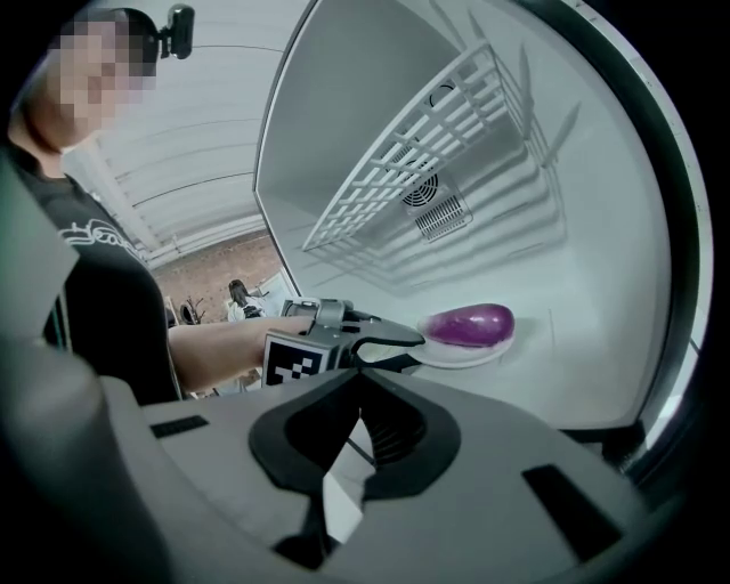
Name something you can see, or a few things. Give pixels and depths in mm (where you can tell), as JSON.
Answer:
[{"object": "small white plate", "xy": [463, 356], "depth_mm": 179}, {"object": "white wire rack", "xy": [399, 171]}]

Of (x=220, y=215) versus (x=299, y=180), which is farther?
(x=220, y=215)

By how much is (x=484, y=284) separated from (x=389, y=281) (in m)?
0.212

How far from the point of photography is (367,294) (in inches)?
15.10

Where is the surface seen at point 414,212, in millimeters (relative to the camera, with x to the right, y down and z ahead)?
(93, -143, 311)

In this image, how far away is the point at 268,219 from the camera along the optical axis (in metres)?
0.304

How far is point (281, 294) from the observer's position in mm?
1870

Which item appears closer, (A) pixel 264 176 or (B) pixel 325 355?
(B) pixel 325 355

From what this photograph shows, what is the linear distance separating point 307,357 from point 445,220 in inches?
11.65

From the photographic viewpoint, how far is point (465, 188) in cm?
23.1

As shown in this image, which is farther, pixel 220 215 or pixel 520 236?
pixel 220 215

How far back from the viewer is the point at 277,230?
309 mm

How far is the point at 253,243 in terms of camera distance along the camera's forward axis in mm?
2568

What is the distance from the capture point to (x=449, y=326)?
0.198 metres

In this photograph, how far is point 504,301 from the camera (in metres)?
0.249

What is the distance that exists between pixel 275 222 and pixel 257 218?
2743 millimetres

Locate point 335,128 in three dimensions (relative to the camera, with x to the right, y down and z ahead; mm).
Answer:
(-50, -263, 225)

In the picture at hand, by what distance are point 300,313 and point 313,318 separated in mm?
33
